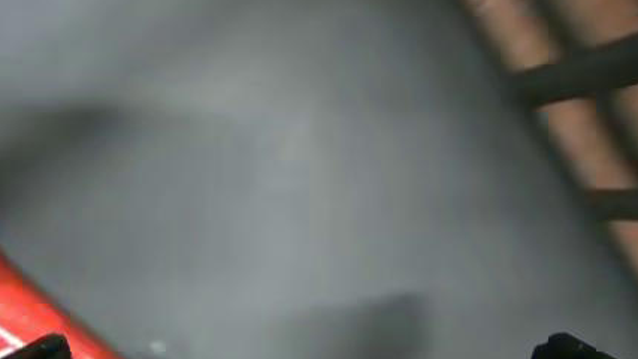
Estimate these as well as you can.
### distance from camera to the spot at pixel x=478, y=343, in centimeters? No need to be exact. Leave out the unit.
16

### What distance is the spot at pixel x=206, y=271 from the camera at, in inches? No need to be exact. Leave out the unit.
6

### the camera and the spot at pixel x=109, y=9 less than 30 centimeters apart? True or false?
True

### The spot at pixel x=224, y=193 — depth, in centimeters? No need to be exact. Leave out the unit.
15

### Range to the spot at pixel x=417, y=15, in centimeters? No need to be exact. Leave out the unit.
16

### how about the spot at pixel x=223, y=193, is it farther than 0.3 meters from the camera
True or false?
False

